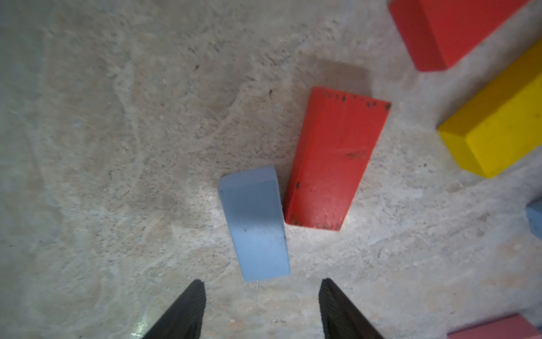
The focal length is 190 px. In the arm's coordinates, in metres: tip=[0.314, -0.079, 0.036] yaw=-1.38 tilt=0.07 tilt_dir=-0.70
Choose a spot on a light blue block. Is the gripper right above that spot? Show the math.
Light blue block: pixel (255, 226)
Spot straight below the gripper: (262, 266)
Error right in the picture ≈ -0.004 m
Error up in the picture ≈ 0.026 m
Picture right, in the arm's axes = (cos(yaw), sin(yaw)) = (cos(-1.38), sin(-1.38)) = (0.190, -0.982)
Picture up, in the arm's axes = (-sin(yaw), cos(yaw)) = (0.982, 0.190)
Move = error right * picture right + error up * picture up = -0.004 * (0.190, -0.982) + 0.026 * (0.982, 0.190) = (0.025, 0.009) m
Target = tip + move = (0.314, -0.079) + (0.025, 0.009) = (0.339, -0.070) m
Distance to move = sqrt(0.025^2 + 0.009^2) = 0.027 m
Lined up (within 0.02 m)? 0.027 >= 0.02, so no
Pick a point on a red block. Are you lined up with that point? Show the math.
Red block: pixel (331, 158)
Spot straight below the gripper: (262, 266)
Error right in the picture ≈ 0.030 m
Error up in the picture ≈ 0.058 m
Picture right, in the arm's axes = (cos(yaw), sin(yaw)) = (cos(-1.38), sin(-1.38)) = (0.190, -0.982)
Picture up, in the arm's axes = (-sin(yaw), cos(yaw)) = (0.982, 0.190)
Move = error right * picture right + error up * picture up = 0.030 * (0.190, -0.982) + 0.058 * (0.982, 0.190) = (0.063, -0.018) m
Target = tip + move = (0.314, -0.079) + (0.063, -0.018) = (0.377, -0.097) m
Distance to move = sqrt(0.063^2 + (-0.018)^2) = 0.066 m
Lined up (within 0.02 m)? 0.066 >= 0.02, so no
